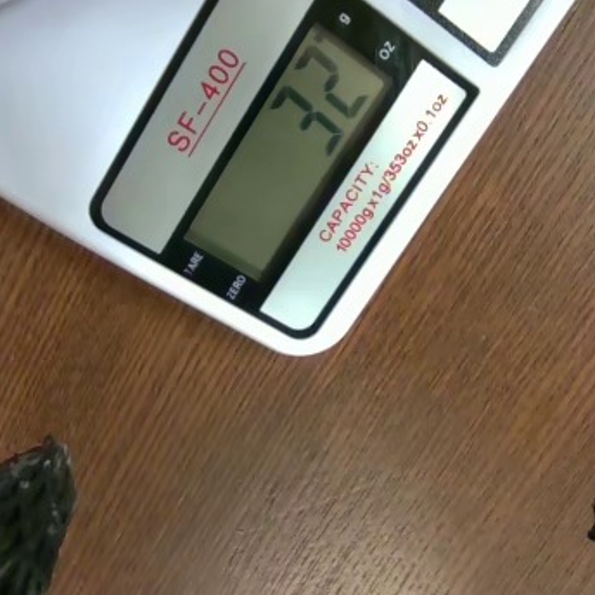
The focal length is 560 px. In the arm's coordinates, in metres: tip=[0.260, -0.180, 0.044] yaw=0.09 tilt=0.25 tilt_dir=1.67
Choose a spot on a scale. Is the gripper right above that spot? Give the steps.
Scale: at (227, 120)
Where the gripper would land: (342, 370)
Offset right in the image ≈ -0.024 m
Offset up in the image ≈ 0.062 m
Image right, in the arm's axes = (cos(yaw), sin(yaw)) = (cos(0.09), sin(0.09)) = (0.996, 0.090)
Image up, in the arm's axes = (-sin(yaw), cos(yaw)) = (-0.090, 0.996)
Move = offset right * image right + offset up * image up = -0.024 * (0.996, 0.090) + 0.062 * (-0.090, 0.996) = (-0.029, 0.060) m
New position = tip + move = (0.260, -0.180) + (-0.029, 0.060) = (0.231, -0.120) m
Length of the move = sqrt((-0.029)^2 + 0.060^2) = 0.067 m
Lined up (within 0.02 m)? 0.067 >= 0.02, so no
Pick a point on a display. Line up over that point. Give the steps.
Display: at (319, 108)
Where the gripper would land: (342, 370)
Offset right in the image ≈ -0.006 m
Offset up in the image ≈ 0.065 m
Image right, in the arm's axes = (cos(yaw), sin(yaw)) = (cos(0.09), sin(0.09)) = (0.996, 0.090)
Image up, in the arm's axes = (-sin(yaw), cos(yaw)) = (-0.090, 0.996)
Move = offset right * image right + offset up * image up = -0.006 * (0.996, 0.090) + 0.065 * (-0.090, 0.996) = (-0.012, 0.064) m
New position = tip + move = (0.260, -0.180) + (-0.012, 0.064) = (0.248, -0.116) m
Length of the move = sqrt((-0.012)^2 + 0.064^2) = 0.065 m
Lined up already (within 0.02 m)? 0.065 >= 0.02, so no
